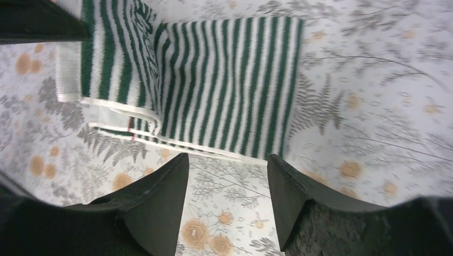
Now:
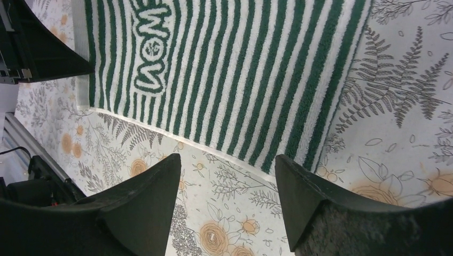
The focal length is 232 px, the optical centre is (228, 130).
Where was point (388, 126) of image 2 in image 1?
[316, 135]
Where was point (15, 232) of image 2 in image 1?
on the gripper
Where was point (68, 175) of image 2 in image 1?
[37, 198]
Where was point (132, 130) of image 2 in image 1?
[115, 148]
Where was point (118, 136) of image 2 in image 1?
[100, 154]
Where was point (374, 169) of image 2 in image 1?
[309, 164]
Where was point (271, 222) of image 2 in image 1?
[242, 212]
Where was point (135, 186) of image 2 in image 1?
on the gripper
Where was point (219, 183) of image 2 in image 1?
[199, 186]
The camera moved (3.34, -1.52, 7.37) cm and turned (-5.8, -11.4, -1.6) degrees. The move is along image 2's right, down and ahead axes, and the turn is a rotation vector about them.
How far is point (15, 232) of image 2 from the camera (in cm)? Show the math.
Same point in image 1: it moves with the camera, so can't triangulate
Estimated depth ≈ 3.9 cm
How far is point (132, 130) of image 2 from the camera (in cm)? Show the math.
Same point in image 1: (115, 148)
Lens distortion: small
Without the rotation = (115, 148) rotated by (5.8, 11.4, 1.6) degrees = (168, 122)
Shift in x = 168 - 132 = 36 px
Pixels from centre = 168 - 228 = -60 px
Depth = (focal length * move right - pixels from centre * move ahead) / shift = (232 * 3.34 - (-60) * 7.37) / 36 = (774.88 - (-442.2)) / 36 = 1217.08 / 36 = 33.8 cm
